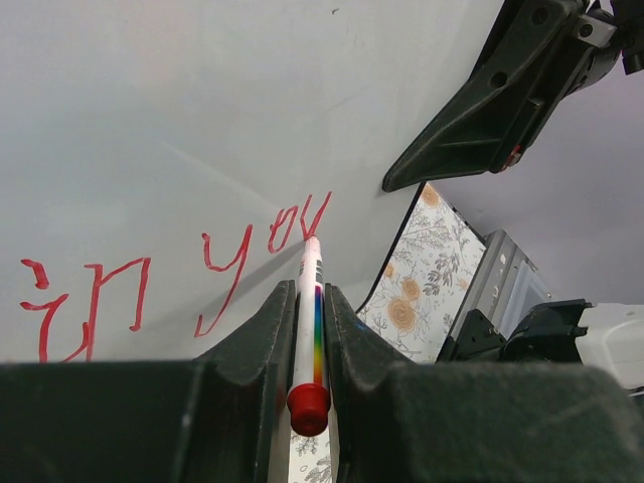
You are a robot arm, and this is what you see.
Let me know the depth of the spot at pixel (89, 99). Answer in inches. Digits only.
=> 3.9
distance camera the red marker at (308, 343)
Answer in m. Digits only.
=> 0.107
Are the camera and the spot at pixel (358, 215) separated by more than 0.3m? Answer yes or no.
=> no
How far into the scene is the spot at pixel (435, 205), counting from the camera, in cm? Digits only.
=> 58.6
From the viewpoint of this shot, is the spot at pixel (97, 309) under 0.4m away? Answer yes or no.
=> yes
